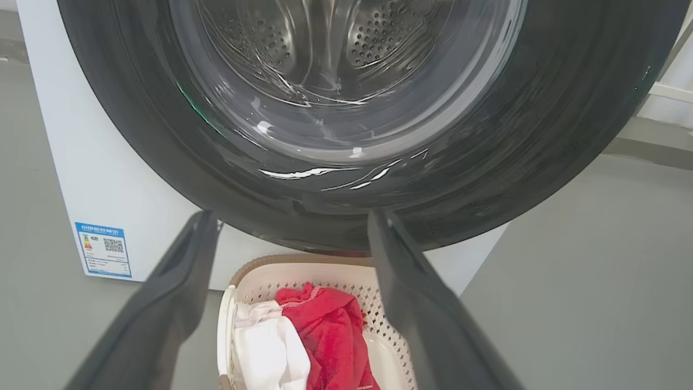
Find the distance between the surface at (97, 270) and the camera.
55 centimeters
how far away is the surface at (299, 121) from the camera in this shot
43 centimeters
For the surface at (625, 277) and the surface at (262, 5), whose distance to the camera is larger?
the surface at (625, 277)
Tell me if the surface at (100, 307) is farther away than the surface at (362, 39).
yes
